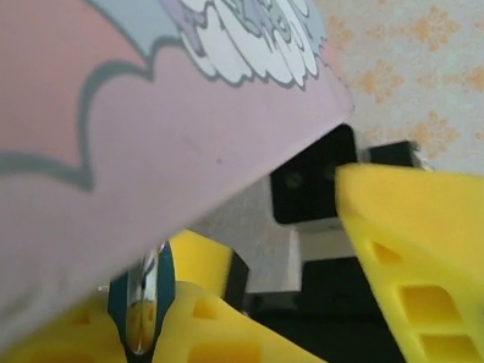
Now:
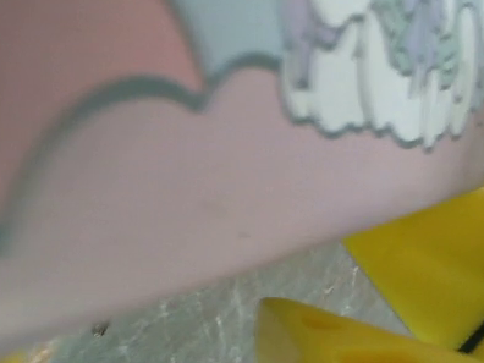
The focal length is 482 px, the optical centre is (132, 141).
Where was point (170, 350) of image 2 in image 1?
out of view
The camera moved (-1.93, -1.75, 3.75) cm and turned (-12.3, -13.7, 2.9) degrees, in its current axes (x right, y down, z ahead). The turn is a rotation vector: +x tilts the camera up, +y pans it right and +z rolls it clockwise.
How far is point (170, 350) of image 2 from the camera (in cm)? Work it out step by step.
In image 1: out of view, so can't triangulate
Estimated depth ≈ 15.4 cm
